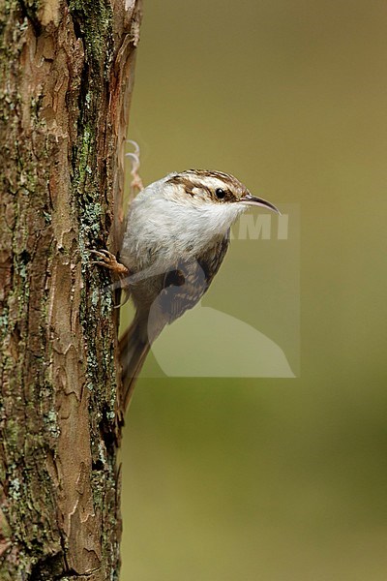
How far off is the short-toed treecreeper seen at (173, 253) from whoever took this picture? about 42.7 cm
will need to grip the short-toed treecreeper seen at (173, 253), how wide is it about 4.3 cm
